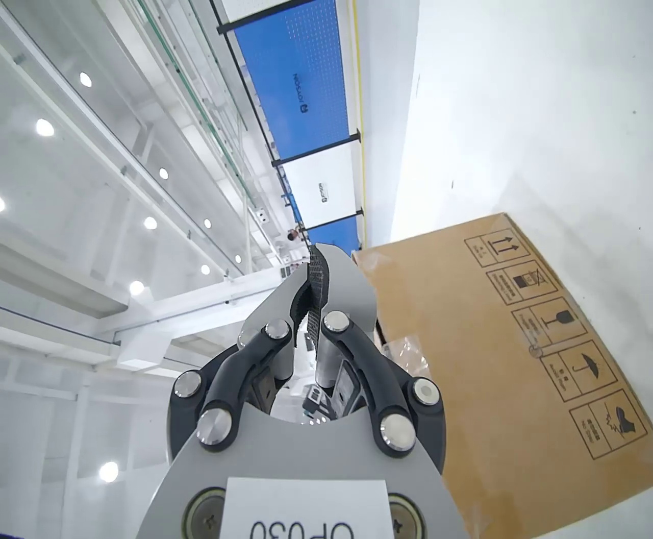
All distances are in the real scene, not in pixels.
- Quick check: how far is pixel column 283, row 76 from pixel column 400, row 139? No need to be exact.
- About 141 cm.
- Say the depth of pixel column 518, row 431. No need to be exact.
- About 15 cm.
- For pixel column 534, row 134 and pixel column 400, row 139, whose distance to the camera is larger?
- Pixel column 400, row 139.
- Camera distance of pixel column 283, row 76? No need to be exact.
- About 242 cm.
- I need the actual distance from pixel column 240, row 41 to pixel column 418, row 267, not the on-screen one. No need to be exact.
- About 285 cm.
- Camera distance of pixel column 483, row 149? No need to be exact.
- About 23 cm.
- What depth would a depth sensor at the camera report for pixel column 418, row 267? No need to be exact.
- About 23 cm.
